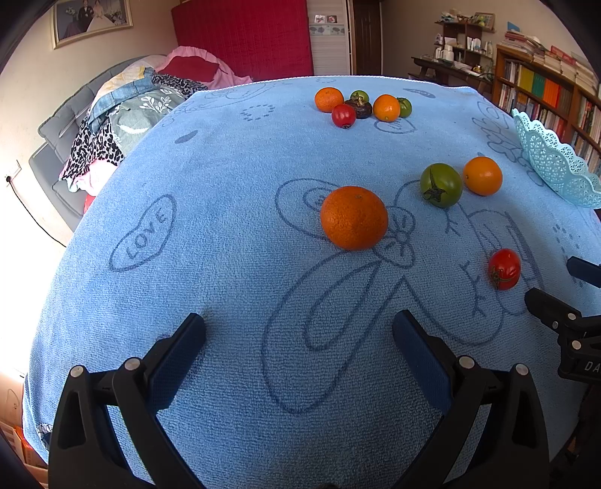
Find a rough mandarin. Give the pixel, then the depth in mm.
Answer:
(354, 218), 119 mm

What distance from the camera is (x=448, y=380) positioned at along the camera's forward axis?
0.181ft

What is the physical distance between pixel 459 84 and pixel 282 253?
304.3cm

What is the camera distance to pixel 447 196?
0.141 metres

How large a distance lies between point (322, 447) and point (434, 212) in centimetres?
16.9

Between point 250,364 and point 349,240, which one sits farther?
point 349,240

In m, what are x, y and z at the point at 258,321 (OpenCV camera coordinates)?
(-0.021, 0.037, 0.114)

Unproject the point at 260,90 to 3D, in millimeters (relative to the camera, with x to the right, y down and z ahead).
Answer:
(-73, -306, 368)

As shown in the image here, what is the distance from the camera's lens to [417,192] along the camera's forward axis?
16.9 cm

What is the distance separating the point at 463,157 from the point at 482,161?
0.067 m

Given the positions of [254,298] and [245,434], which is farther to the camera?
[254,298]

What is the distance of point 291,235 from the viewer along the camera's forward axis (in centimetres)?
14.8

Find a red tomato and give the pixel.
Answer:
[504,269]

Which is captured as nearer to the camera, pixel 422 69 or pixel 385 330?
pixel 385 330

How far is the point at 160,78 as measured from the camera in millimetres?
891

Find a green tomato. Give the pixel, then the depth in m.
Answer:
[441,185], 0.140 m

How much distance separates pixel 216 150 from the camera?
0.228m

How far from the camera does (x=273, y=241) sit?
5.69 inches

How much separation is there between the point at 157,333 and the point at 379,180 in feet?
0.644

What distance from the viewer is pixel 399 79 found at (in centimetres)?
45.3

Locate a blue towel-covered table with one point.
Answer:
[225,263]
